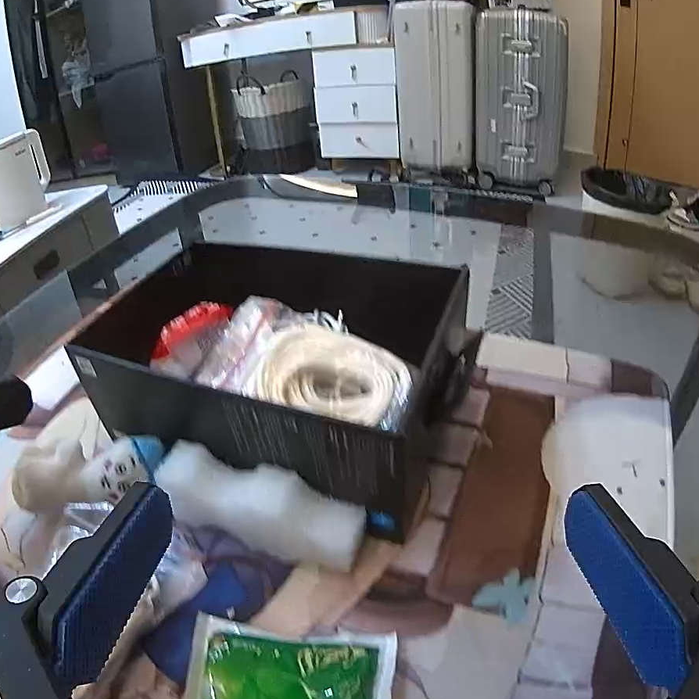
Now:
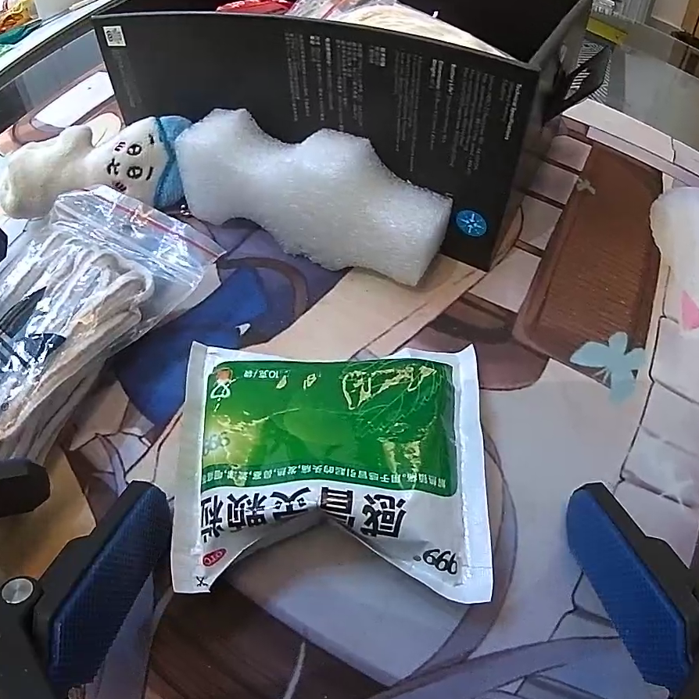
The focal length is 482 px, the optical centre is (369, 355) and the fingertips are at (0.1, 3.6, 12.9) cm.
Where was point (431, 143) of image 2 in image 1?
[341, 475]
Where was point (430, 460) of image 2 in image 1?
out of view
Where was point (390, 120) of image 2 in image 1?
[309, 458]
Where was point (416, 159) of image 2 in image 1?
[333, 484]
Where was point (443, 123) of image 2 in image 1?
[346, 464]
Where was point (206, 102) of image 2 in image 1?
[169, 431]
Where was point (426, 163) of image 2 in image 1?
[341, 486]
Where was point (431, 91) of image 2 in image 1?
[333, 445]
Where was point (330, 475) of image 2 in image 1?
out of view
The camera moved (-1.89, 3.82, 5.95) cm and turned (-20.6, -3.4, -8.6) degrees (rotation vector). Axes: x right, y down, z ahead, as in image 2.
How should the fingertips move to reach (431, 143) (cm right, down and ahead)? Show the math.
Match in image 1: (341, 475)
Lens distortion: too large to triangulate
Depth by eye ≈ 12.4 cm
Right of the camera ≈ 1.7 cm
Down from the camera ≈ -5.9 cm
From the fingertips = (right, down, depth) - fingertips = (1.7, -5.9, 12.4) - (0.1, 3.6, 12.9) = (1.6, -9.5, -0.5) cm
Between the fingers? no
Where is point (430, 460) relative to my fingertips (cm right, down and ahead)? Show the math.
Match in image 1: out of view, so can't triangulate
Depth by eye ≈ 11.1 cm
Right of the camera = (x - centre x) * depth / focal length = (430 - 369) * 11.1 / 482 = 1.4 cm
Down from the camera = (y - centre y) * depth / focal length = (460 - 355) * 11.1 / 482 = 2.4 cm
From the fingertips = (right, down, depth) - fingertips = (1.4, 2.4, 11.1) - (0.1, 3.6, 12.9) = (1.3, -1.2, -1.8) cm
Between the fingers? maybe
